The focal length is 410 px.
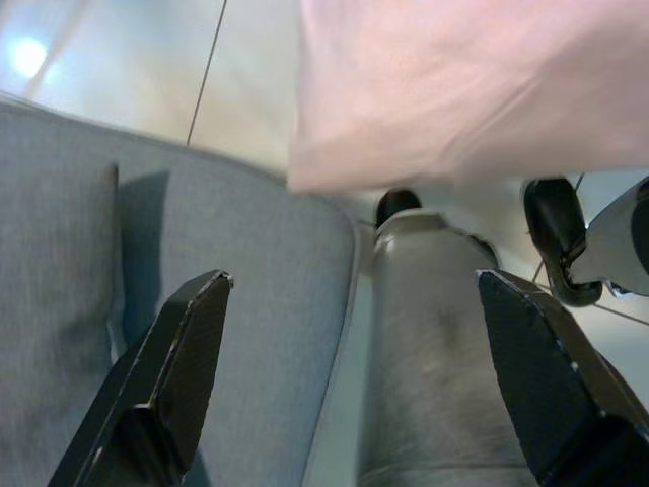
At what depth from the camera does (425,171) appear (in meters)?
0.204

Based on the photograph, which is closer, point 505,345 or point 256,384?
point 505,345

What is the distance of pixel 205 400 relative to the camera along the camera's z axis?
0.087 metres

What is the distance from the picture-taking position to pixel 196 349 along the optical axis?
85mm

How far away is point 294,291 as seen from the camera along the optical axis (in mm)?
358

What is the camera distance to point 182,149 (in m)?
0.351

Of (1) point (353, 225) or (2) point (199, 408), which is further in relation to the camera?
(1) point (353, 225)

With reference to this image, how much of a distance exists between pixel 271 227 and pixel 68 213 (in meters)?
0.149

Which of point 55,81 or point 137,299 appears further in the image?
point 55,81

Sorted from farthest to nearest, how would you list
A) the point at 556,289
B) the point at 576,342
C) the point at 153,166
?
the point at 556,289 → the point at 153,166 → the point at 576,342

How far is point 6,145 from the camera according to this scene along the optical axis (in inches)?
10.43

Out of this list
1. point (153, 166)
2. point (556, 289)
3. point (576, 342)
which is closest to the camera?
point (576, 342)

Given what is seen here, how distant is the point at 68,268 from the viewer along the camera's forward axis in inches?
11.03

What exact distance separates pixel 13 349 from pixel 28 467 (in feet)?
0.274

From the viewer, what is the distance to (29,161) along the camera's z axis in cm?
27.0

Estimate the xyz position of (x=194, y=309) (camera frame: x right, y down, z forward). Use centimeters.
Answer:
(-2.8, 1.4, 8.6)

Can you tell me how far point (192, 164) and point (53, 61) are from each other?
56.5 cm

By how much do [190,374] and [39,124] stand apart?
277 mm

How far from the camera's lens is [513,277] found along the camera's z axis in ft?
0.344

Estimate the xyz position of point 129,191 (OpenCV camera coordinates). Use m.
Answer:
(-0.169, -0.045, 0.350)

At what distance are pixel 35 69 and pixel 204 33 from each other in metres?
0.303

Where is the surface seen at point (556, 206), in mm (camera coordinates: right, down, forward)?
(328, -54, 589)

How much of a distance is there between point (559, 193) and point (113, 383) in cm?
64.9
